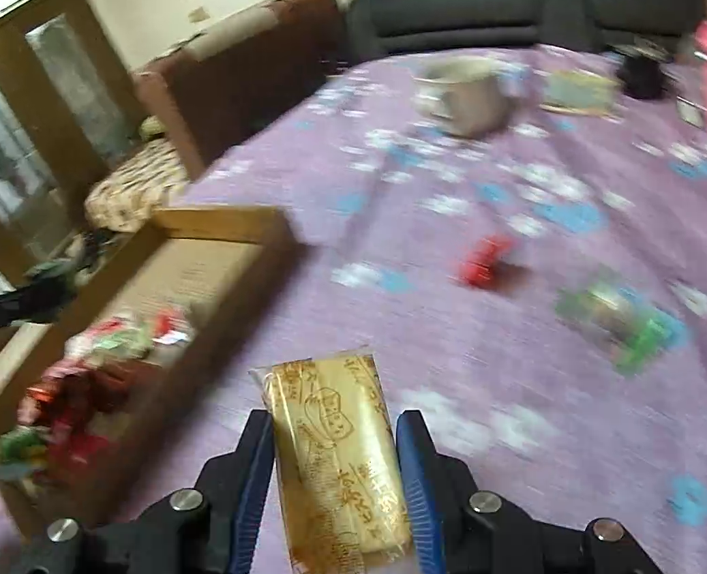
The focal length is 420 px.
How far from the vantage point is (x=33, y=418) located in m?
0.24

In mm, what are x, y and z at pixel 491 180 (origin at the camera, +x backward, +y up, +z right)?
(-310, 84, 108)

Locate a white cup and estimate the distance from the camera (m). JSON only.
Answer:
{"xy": [463, 97], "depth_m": 0.349}

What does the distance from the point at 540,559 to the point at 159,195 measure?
195.6cm

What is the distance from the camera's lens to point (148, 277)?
38.2 cm

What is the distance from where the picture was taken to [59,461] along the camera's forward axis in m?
0.22

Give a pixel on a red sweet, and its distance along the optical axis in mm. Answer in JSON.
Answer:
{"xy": [487, 261], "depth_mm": 230}

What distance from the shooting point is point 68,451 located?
0.22 meters

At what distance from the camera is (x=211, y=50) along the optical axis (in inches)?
48.34

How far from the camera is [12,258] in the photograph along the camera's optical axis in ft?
7.42

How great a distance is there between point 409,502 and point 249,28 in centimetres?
164.9

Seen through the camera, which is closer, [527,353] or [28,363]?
[527,353]

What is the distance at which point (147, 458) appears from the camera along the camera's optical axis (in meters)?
0.22

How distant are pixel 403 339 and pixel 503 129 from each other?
0.25 m

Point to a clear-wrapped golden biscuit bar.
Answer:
(337,467)

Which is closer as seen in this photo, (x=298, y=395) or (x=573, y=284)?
(x=298, y=395)

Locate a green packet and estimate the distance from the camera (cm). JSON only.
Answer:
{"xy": [616, 321], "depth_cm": 18.0}

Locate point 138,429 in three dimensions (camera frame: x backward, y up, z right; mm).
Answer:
(-216, -84, -128)

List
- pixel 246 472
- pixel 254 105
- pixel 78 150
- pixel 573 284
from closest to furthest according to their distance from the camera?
pixel 246 472, pixel 573 284, pixel 254 105, pixel 78 150

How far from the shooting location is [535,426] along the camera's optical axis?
17.1cm

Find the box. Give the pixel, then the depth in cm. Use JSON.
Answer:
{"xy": [228, 223], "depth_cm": 36.0}

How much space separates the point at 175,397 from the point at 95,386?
0.07 metres
